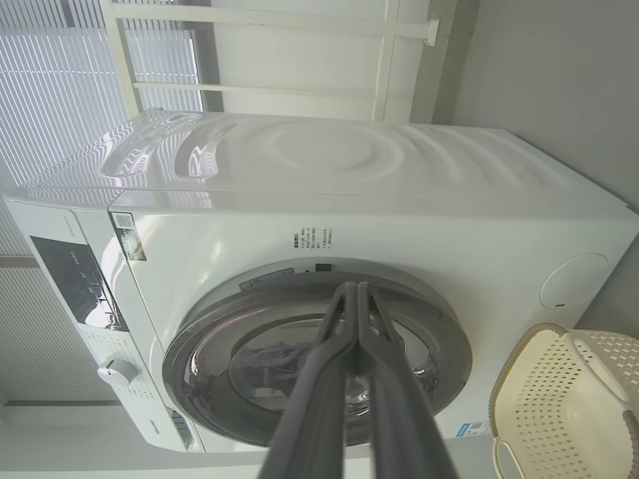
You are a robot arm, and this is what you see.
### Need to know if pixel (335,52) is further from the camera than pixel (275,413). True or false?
true

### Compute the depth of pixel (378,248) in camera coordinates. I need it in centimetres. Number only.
41.7

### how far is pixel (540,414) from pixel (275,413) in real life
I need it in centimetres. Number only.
50.7

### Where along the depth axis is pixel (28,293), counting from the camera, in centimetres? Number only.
179.1

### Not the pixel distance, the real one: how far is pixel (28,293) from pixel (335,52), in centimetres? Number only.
194.7

